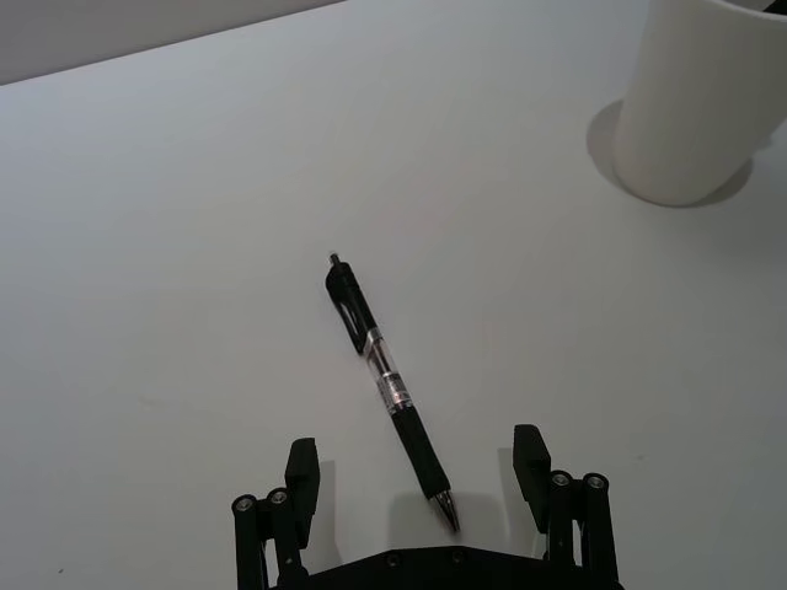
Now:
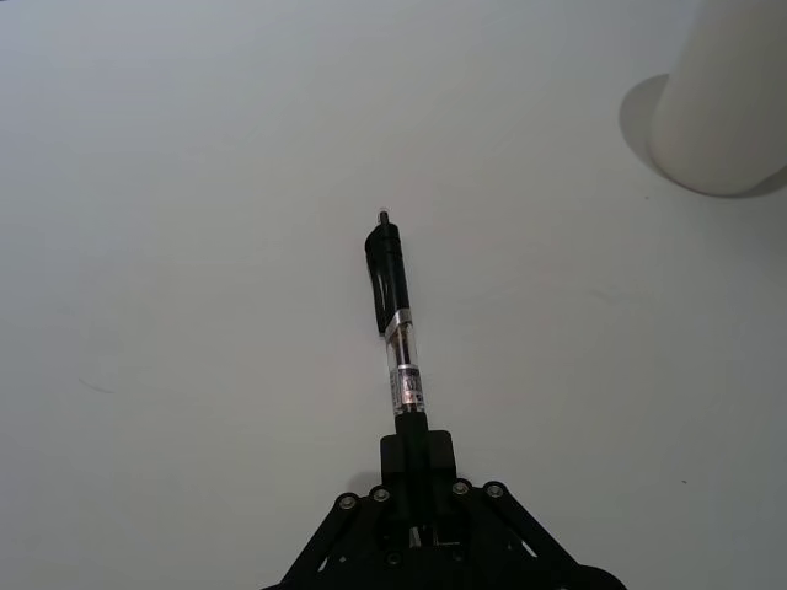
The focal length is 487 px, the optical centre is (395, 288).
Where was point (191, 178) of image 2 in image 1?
[222, 223]
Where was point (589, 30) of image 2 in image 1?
[560, 63]
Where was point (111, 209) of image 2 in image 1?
[158, 253]
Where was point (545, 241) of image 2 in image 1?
[523, 257]
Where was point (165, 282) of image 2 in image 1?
[207, 311]
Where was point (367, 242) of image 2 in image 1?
moved
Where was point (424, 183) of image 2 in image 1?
[418, 213]
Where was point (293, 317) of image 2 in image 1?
[312, 334]
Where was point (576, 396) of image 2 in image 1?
[551, 387]
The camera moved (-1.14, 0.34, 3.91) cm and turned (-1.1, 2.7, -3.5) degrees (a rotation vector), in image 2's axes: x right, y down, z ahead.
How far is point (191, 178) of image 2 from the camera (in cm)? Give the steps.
In image 1: (222, 223)
Lens distortion: small
Corrected for the turn = (222, 223) rotated by (1.1, -2.7, 3.5) degrees = (200, 201)
Shift in y = 201 − 178 = 23 px
Pixels from centre = 201 − 288 = -87 px
Depth = (focal length × move down − pixels from centre × move ahead) ÷ shift = (487 × 0.34 − (-87) × 3.91) ÷ 23 = (165.58 − (-340.17)) ÷ 23 = 505.75 ÷ 23 = 22.0 cm
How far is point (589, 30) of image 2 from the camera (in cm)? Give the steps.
In image 1: (560, 63)
Lens distortion: small
Corrected for the turn = (560, 63) rotated by (1.1, -2.7, 3.5) degrees = (550, 65)
Shift in x = 550 − 589 = -39 px
Pixels from centre = 550 − 395 = 155 px
Depth = (focal length × move right − pixels from centre × move ahead) ÷ shift = (487 × (-1.14) − 155 × 3.91) ÷ (-39) = (-555.18 − 606.05) ÷ (-39) = -1161.23 ÷ (-39) = 29.8 cm
